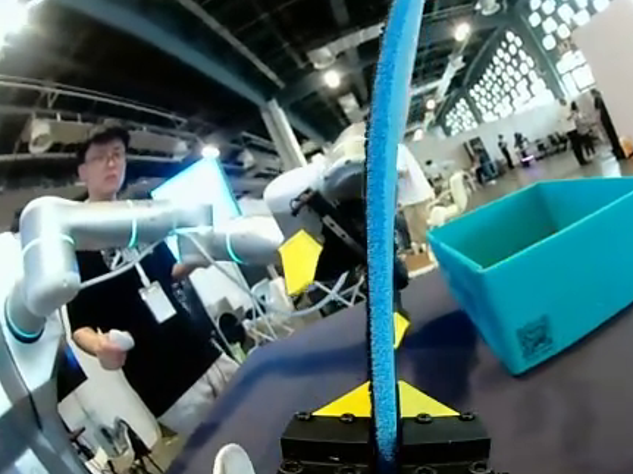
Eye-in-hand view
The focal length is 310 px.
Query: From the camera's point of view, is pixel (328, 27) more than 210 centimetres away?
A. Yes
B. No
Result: A
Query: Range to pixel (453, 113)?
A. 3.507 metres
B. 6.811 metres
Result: B
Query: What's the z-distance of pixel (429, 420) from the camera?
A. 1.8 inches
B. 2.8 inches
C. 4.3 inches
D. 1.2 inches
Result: B
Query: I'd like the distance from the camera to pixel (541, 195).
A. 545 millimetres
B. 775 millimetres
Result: A
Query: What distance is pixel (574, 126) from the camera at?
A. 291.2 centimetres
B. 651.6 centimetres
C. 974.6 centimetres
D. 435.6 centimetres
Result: D
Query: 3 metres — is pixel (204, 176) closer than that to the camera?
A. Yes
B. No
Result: A
